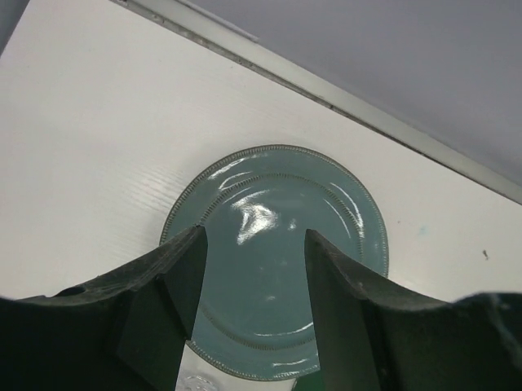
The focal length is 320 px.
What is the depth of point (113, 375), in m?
0.07
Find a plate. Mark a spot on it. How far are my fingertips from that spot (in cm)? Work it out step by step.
Where the fingertips would meet: pixel (255, 233), depth ≈ 15.0 cm
Plate: pixel (277, 195), depth ≈ 32.0 cm
Ahead = object depth − fingertip depth = 32.0 − 15.0 = 17.0 cm
Right of the fingertips ≈ 1.7 cm
Down from the fingertips ≈ -1.9 cm
Distance = √(ahead² + right² + down²) = √(17.0² + 1.7² + (-1.9)²) = 17.2 cm
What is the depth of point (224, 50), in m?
0.32
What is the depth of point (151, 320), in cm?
7.9
